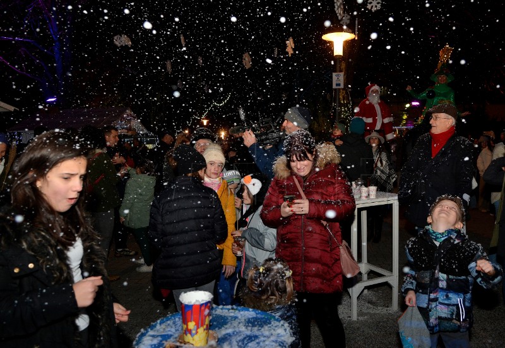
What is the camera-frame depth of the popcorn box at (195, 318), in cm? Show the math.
Edges: (195, 290), (195, 346)
Actual size across the view: about 27.5 cm
Size in pixels = 346 - 290 = 56 px
Focal length: about 370 px
Depth = focal length * actual size / size in pixels = 370 * 27.5 / 56 = 181.7 cm
